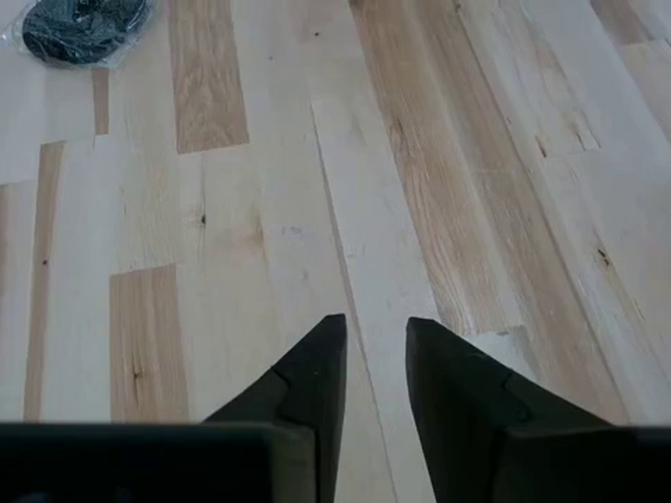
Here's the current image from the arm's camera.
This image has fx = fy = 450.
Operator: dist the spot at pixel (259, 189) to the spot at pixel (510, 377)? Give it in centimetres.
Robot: 22.7 cm
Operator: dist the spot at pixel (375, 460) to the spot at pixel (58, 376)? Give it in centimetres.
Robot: 17.0 cm
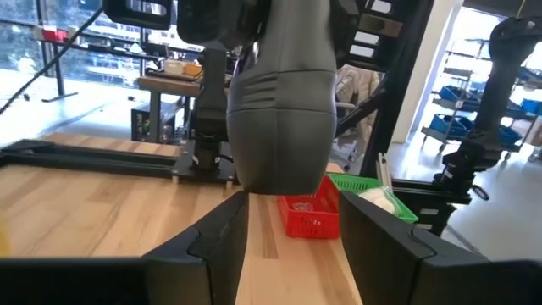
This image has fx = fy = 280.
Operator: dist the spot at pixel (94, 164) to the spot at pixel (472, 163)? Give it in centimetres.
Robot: 82.4 cm
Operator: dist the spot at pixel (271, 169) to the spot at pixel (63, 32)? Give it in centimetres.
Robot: 460.7 cm
